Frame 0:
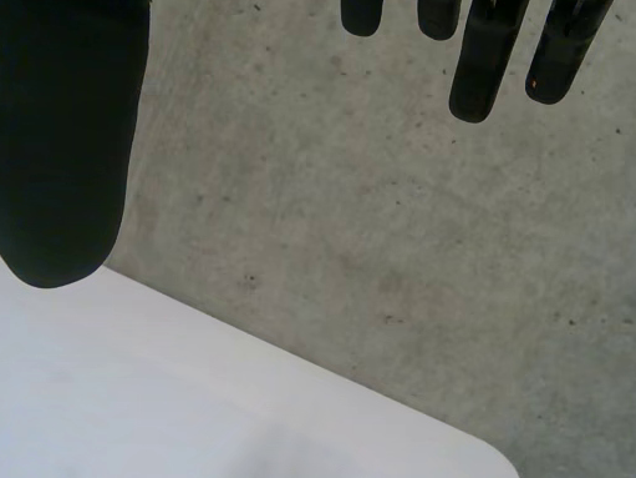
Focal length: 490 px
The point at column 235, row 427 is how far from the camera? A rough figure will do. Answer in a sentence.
The depth is 0.52 meters.
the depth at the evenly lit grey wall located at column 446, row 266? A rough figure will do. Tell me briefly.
0.68 meters.
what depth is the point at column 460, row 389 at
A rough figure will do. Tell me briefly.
0.71 meters or so.
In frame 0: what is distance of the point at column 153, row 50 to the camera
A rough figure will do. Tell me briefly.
Looks like 0.68 meters.
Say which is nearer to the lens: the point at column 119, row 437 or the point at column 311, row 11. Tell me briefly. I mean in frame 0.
Looks like the point at column 119, row 437.
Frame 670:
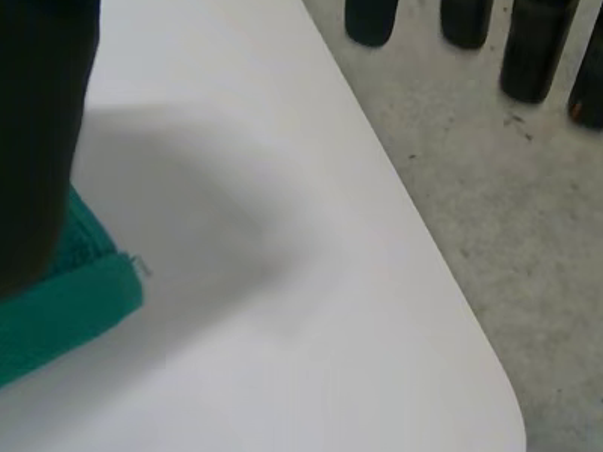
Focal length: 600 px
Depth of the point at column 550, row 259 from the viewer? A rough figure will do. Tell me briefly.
Around 0.49 meters.
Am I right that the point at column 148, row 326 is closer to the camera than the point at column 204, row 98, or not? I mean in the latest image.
yes
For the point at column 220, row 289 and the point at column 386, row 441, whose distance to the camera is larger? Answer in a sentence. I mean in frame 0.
The point at column 220, row 289 is more distant.
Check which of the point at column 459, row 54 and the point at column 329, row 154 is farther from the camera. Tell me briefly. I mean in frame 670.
The point at column 459, row 54, by depth.
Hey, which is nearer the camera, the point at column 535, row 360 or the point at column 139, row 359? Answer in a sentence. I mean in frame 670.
The point at column 139, row 359 is nearer.
